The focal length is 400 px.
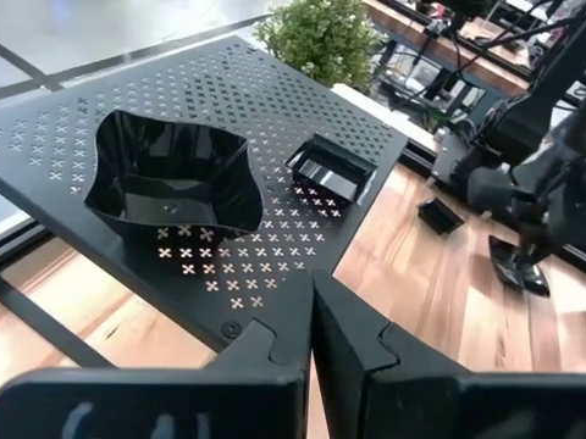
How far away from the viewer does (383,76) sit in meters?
2.833

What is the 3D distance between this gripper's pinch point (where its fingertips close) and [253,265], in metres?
0.119

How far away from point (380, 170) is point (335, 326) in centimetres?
28.8

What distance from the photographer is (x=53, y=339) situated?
0.980 feet

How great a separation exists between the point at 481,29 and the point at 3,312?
218.4 centimetres

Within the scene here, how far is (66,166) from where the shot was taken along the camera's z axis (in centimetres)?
22.6

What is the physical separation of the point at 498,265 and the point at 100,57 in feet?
8.421

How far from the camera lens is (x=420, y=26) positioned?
1.690 m

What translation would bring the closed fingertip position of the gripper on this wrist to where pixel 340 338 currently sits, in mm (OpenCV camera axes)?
(2, 2, -36)

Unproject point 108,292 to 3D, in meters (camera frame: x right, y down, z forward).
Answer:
(-0.164, 0.064, 0.343)

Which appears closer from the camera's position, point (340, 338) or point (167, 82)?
point (340, 338)

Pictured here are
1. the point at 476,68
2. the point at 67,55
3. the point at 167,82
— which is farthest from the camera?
the point at 67,55

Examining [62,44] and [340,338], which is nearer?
[340,338]

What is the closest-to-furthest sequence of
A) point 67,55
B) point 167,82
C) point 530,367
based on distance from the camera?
point 167,82 → point 530,367 → point 67,55

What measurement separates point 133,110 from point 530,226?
44.2 cm

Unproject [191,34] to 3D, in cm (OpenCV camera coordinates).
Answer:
(-79.8, -144.4, 306.0)

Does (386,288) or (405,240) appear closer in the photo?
(386,288)

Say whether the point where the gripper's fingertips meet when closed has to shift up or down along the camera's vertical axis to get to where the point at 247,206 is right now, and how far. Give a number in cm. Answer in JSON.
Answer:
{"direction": "up", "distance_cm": 2.7}

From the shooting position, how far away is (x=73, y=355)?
0.297 m

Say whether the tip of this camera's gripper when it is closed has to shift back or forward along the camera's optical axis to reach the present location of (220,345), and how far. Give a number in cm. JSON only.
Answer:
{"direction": "forward", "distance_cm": 7.9}

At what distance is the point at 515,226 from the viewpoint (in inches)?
27.14

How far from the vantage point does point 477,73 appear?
1.652 metres

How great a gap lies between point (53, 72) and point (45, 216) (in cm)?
238.7

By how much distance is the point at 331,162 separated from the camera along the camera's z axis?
1.029ft

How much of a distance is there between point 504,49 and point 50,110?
6.509 ft

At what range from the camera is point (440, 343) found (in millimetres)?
448

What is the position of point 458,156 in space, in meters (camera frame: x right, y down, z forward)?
(0.312, -0.119, 0.757)
